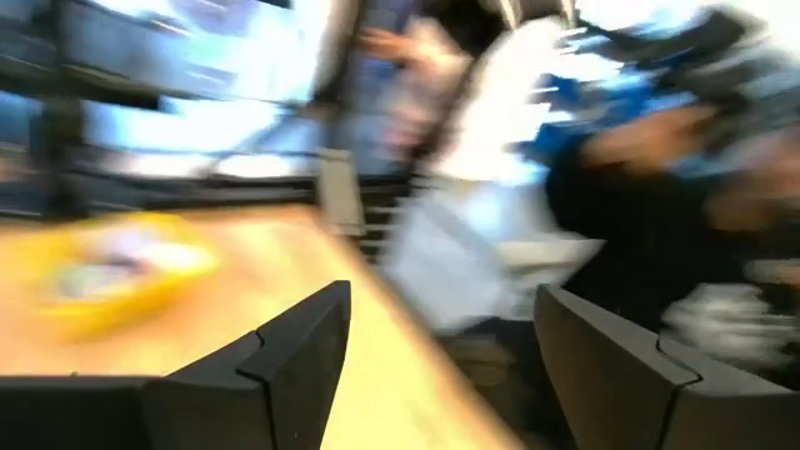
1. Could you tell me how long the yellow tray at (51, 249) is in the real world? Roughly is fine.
Roughly 211 millimeters.
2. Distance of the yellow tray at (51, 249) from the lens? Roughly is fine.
Roughly 417 millimeters.
